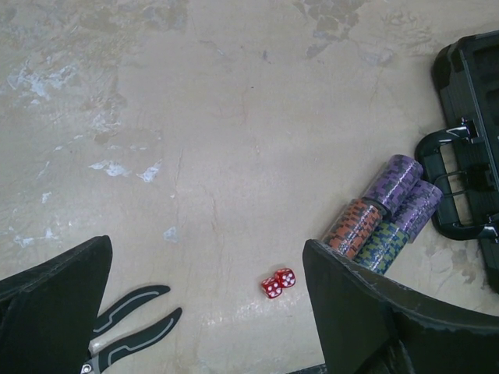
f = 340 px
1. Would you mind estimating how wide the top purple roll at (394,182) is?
37 millimeters.
